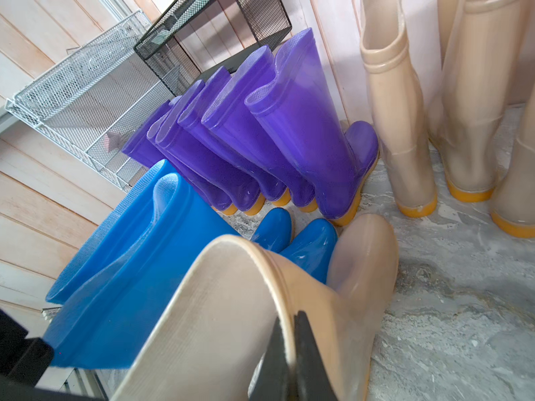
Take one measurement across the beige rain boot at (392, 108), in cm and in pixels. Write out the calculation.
Real size ≈ 4.9 cm
Endpoints: (372, 112), (423, 103)
Size in the image = √((423 - 372)² + (112 - 103)²) = 52 px
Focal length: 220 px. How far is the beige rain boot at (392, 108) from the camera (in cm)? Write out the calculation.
Depth = focal length · real size / size in the image = 220 · 4.9 / 52 = 20.7 cm
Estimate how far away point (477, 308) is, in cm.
26.4
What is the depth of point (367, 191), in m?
0.441
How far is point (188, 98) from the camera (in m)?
0.423
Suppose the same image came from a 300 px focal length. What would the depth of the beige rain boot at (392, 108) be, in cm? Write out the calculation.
Depth = focal length · real size / size in the image = 300 · 4.9 / 52 = 28.3 cm
